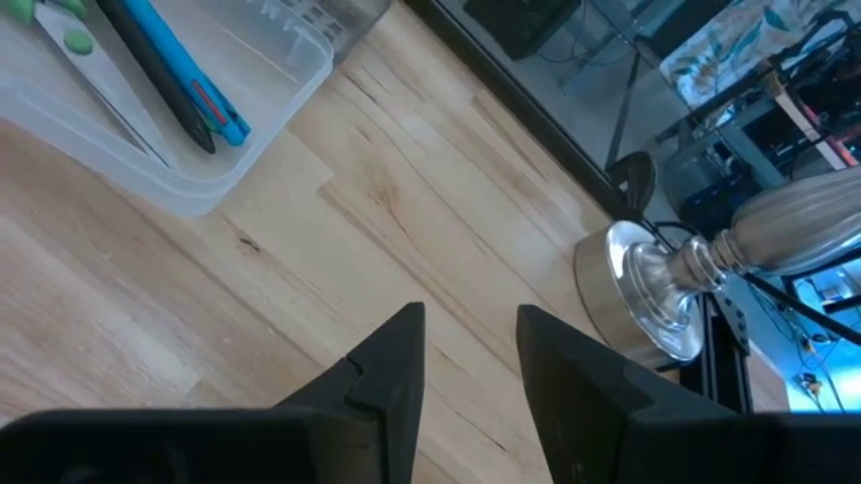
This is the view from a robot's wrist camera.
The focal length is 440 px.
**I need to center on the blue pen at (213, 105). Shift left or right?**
Left.

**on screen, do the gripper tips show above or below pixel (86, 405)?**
Above.

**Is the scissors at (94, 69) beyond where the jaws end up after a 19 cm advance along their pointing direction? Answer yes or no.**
No.

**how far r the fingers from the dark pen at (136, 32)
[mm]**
Approx. 221 mm.

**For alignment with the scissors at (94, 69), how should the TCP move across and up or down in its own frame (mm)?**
164 mm left, 62 mm up.

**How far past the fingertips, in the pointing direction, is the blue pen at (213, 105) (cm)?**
Approx. 12.5 cm.

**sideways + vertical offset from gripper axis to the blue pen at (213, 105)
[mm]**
118 mm left, 46 mm up.

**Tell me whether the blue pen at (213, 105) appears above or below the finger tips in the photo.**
Above.

